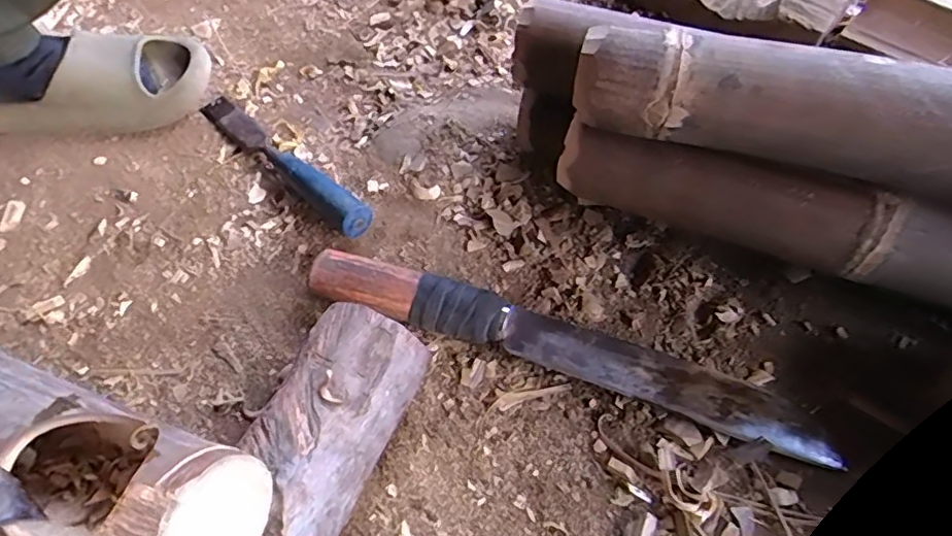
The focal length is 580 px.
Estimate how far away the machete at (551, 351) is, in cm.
37.2
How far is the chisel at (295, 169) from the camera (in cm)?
47.2
